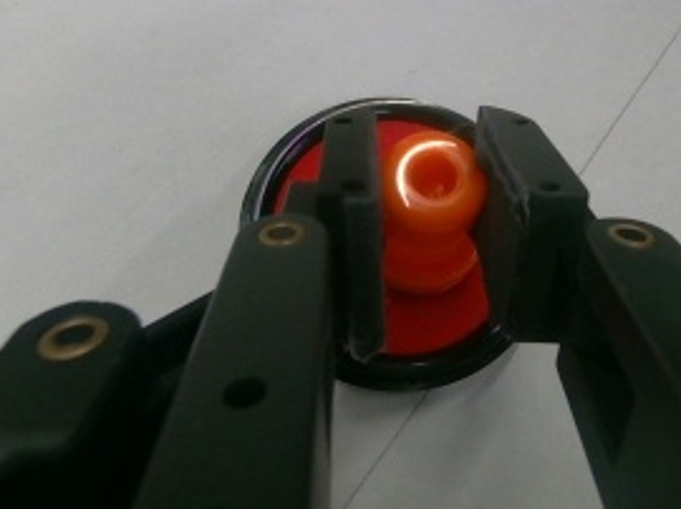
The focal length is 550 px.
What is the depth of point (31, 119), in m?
0.135
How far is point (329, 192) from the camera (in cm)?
8.2
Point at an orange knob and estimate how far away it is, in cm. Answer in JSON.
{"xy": [430, 175], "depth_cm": 10.3}
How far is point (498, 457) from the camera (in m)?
0.116
